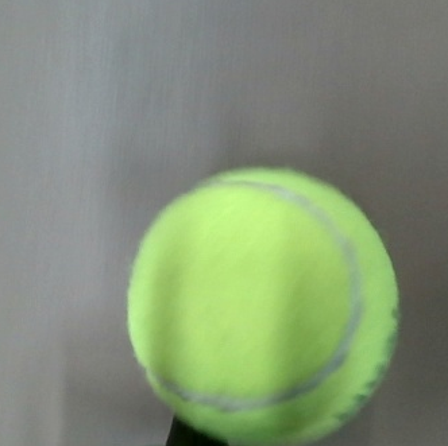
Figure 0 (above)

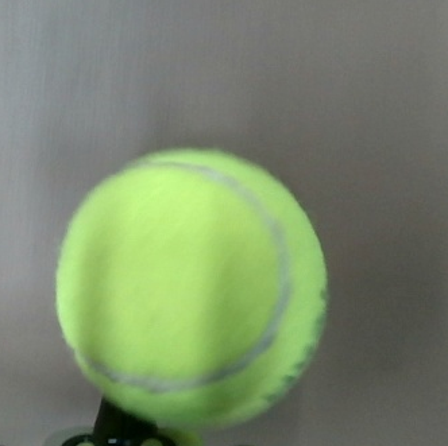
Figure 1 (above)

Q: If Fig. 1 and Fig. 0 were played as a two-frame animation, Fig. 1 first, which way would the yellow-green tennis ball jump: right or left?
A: right
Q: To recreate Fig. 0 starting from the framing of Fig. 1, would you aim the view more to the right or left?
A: left
